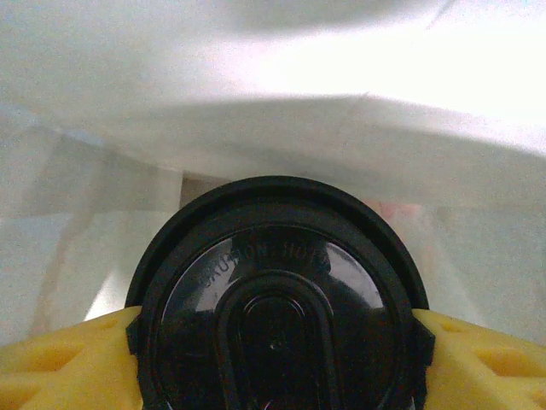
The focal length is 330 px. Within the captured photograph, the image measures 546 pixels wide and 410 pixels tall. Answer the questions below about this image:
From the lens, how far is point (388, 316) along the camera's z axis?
0.08 m

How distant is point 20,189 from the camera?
18.8cm

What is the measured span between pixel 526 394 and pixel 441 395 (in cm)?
2.1

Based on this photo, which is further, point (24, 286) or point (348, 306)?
point (24, 286)

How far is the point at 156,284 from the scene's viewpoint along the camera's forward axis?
3.20 inches

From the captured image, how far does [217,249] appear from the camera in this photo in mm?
81

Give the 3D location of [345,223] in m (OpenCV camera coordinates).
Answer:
(0.018, 0.005, 0.083)

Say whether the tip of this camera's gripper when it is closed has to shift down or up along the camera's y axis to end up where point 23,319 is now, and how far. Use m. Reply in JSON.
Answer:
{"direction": "down", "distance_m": 0.034}

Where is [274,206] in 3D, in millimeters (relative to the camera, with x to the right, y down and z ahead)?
(0, 0, 83)

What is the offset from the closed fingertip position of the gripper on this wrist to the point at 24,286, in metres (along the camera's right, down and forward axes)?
(-0.148, 0.014, 0.101)

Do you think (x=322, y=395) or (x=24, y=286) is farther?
(x=24, y=286)

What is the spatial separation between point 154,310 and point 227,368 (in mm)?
22

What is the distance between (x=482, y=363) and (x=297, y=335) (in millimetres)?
38

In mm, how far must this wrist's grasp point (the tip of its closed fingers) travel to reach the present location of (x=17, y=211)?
179

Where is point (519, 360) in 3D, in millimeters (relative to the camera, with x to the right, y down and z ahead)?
(50, 32, 67)

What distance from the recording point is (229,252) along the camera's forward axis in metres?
0.08

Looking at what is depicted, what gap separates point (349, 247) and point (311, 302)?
1.6 centimetres

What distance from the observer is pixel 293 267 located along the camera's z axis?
0.266 feet

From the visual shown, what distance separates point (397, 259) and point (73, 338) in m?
0.08

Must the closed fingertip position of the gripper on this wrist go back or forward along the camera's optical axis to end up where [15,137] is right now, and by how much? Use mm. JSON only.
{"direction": "forward", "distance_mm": 91}

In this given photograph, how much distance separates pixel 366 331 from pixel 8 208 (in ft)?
0.68

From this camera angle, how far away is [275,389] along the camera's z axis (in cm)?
7.8

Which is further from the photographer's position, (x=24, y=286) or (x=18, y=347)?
(x=24, y=286)

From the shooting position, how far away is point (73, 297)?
0.649ft

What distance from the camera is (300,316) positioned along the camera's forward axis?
0.08 m
